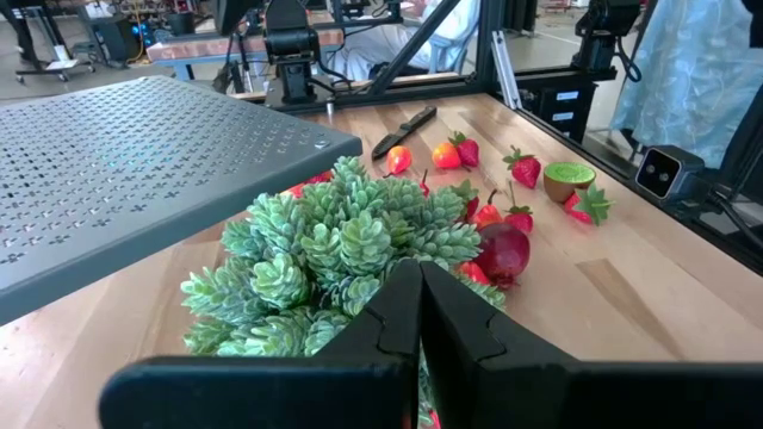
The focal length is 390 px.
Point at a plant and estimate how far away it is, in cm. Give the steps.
Position in the image: (318, 246)
Edges: (185, 292), (460, 222)
Span in pixels = √((460 − 185)² + (292 − 222)²) = 284 px
Physical span ≈ 13.0 cm
Distance from the camera = focal length × physical span ÷ span in pixels = 390 × 13.0 ÷ 284 = 17.9 cm
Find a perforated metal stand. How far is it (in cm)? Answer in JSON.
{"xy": [141, 156], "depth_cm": 24.5}
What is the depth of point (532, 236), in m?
0.395
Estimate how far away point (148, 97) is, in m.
0.366
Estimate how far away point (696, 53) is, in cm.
218.8
